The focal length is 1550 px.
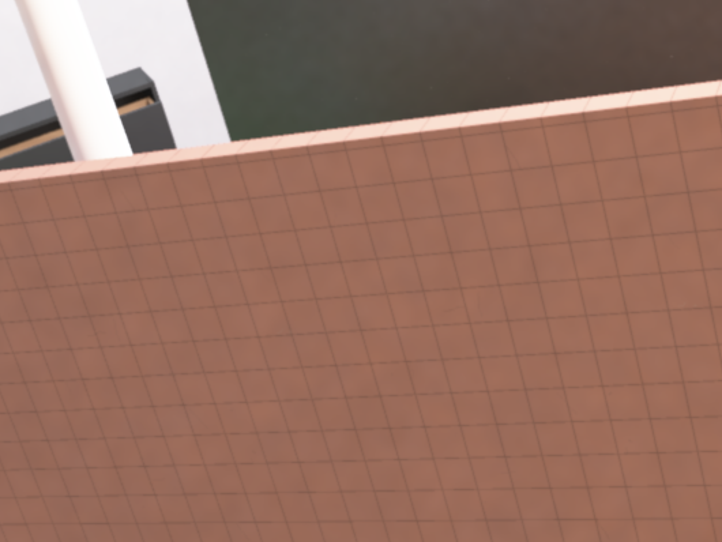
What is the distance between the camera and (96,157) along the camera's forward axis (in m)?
1.221

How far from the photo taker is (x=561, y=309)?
0.860 meters

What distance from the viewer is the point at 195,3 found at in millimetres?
2048

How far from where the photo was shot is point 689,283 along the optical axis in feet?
2.709

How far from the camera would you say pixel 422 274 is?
879 millimetres

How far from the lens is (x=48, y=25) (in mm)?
1176

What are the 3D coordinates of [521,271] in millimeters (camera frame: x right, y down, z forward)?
(88, 0, 857)

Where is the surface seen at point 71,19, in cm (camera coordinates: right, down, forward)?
(-22.2, -19.3, 118.4)

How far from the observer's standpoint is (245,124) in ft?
6.928

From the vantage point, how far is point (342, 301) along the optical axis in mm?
907

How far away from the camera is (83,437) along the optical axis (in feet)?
3.379
